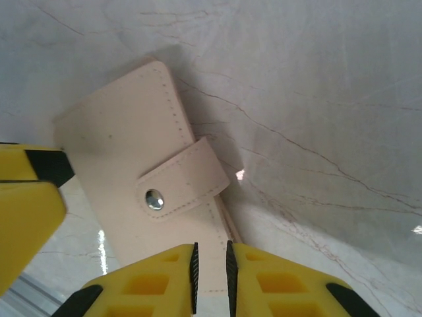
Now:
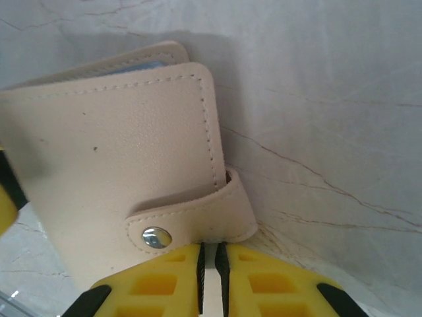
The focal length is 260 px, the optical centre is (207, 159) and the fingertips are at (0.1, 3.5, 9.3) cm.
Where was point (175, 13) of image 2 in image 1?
[222, 28]
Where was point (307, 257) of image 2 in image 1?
[320, 236]
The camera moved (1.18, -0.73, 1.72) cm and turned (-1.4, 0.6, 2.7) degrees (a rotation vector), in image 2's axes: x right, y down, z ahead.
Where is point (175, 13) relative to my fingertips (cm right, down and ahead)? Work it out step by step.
In image 1: (222, 28)
Lens distortion: small
With the camera's turn undone = (222, 28) rotated by (1.4, -0.6, -2.7) degrees = (213, 19)
Disparity in x = 213 - 175 = 38 px
Pixels from centre = 213 - 207 = 6 px
Depth = (focal length × move right - pixels from centre × move ahead) / disparity = (260 × 1.18 - 6 × 1.72) / 38 = (306.8 - 10.32) / 38 = 296.48 / 38 = 7.8 cm
Right of the camera = (x - centre x) × depth / focal length = (175 - 207) × 7.8 / 260 = -1.0 cm
Down from the camera = (y - centre y) × depth / focal length = (13 - 159) × 7.8 / 260 = -4.4 cm
Offset = (right, down, depth) - fingertips = (-1.0, -4.4, 7.8) - (0.1, 3.5, 9.3) = (-1.1, -7.9, -1.5) cm
Is that point where the fingertips would close? no
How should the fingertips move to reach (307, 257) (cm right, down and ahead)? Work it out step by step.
In image 1: (320, 236)
Lens distortion: small
With the camera's turn undone = (320, 236) rotated by (1.4, -0.6, -2.7) degrees = (319, 224)
Disparity in y = 224 - 257 = -33 px
Pixels from centre = 224 - 159 = 65 px
Depth = (focal length × move down - pixels from centre × move ahead) / disparity = (260 × (-0.73) - 65 × 1.72) / (-33) = (-189.8 - 111.8) / (-33) = -301.6 / (-33) = 9.1 cm
Right of the camera = (x - centre x) × depth / focal length = (307 - 207) × 9.1 / 260 = 3.5 cm
Down from the camera = (y - centre y) × depth / focal length = (257 - 159) × 9.1 / 260 = 3.4 cm
Offset = (right, down, depth) - fingertips = (3.5, 3.4, 9.1) - (0.1, 3.5, 9.3) = (3.4, -0.1, -0.2) cm
Is that point where the fingertips would close? maybe
